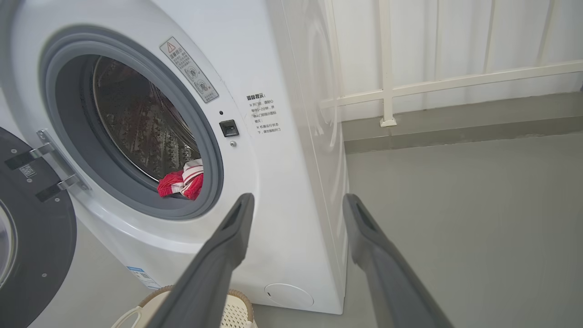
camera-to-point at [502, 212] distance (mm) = 588
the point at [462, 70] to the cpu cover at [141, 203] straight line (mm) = can't see any cpu cover
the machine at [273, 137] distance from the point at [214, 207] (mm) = 208
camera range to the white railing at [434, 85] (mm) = 903
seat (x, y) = not in view
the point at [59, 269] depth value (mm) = 425
